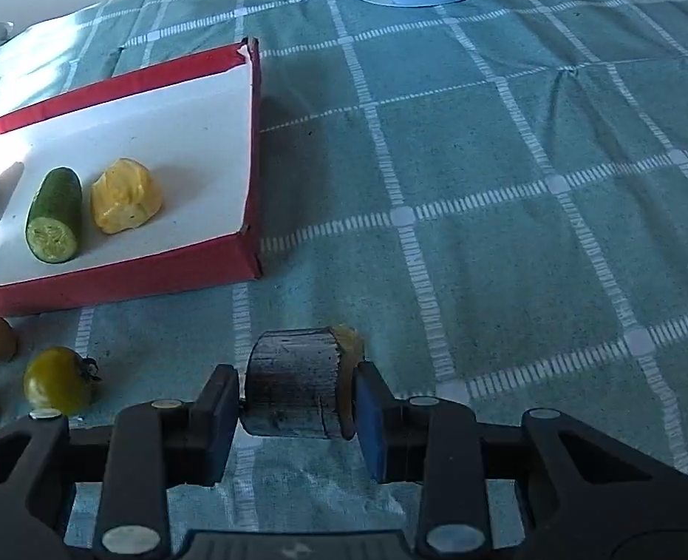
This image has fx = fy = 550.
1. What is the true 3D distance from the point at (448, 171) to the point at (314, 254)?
Straight-line distance, the point at (448, 171) to the point at (314, 254): 9.4 cm.
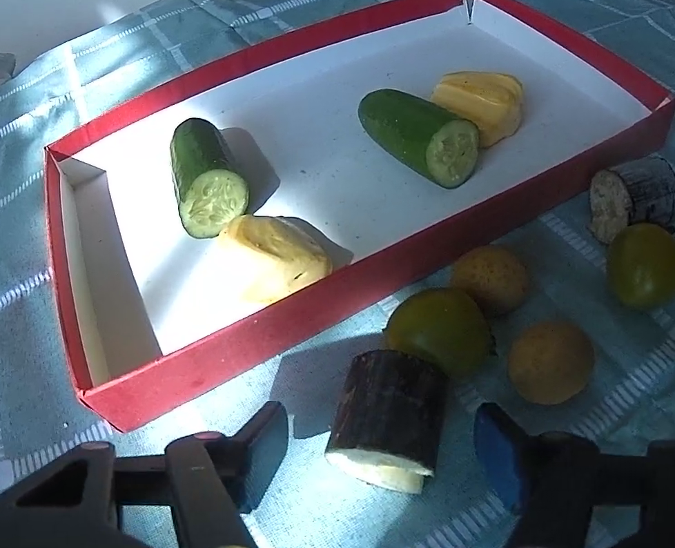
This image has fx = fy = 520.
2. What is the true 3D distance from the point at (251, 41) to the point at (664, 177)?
Straight-line distance, the point at (251, 41) to the point at (664, 177): 32.7 cm.
